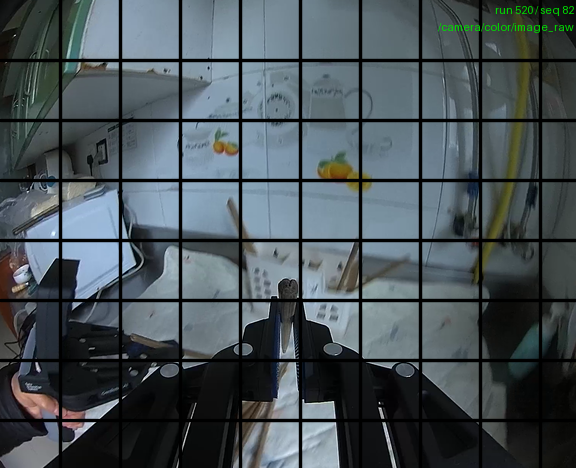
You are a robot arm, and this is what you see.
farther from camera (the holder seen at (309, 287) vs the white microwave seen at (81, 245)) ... The white microwave
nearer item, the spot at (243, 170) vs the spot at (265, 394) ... The spot at (265, 394)
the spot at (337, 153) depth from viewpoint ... 39.2 cm
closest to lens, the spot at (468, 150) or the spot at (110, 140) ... The spot at (468, 150)
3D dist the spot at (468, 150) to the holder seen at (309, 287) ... 37.0 cm
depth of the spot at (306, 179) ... 43.0 cm
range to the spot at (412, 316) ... 40.9 cm
